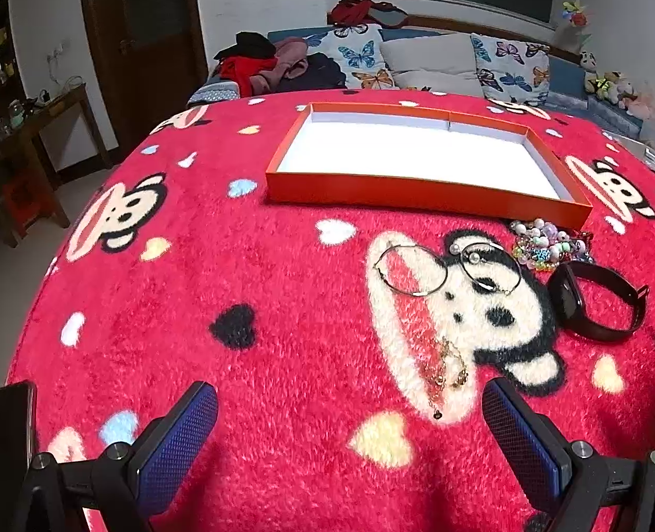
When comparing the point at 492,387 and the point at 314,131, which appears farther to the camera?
the point at 314,131

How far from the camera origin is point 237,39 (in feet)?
4.269

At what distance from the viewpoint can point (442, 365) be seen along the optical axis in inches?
6.53

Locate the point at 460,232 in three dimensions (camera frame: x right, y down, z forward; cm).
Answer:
(10.6, -2.8, 24.0)

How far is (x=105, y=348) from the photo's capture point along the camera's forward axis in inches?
7.28

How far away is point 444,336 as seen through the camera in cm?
17.9

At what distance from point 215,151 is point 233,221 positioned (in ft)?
0.536

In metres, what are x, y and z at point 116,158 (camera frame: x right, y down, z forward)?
(-1.709, -0.895, 2.079)

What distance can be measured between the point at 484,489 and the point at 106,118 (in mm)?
2767

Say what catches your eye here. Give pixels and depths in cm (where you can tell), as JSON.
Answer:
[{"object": "dark wooden side table", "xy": [33, 130]}, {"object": "fuzzy red monkey-print blanket", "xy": [271, 343], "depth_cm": 18.4}, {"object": "black wristband", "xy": [596, 301], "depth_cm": 18.3}, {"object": "small gold chain", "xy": [440, 377]}, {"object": "orange tray", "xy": [421, 194], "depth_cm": 24.9}]

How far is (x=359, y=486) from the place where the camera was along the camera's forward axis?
12.5 cm

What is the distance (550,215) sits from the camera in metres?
0.235

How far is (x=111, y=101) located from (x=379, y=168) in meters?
2.480

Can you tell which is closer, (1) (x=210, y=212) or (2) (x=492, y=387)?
(2) (x=492, y=387)

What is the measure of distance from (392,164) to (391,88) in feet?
5.025

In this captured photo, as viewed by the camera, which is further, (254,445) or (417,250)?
(417,250)

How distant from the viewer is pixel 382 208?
264 mm

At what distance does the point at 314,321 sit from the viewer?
0.631 feet
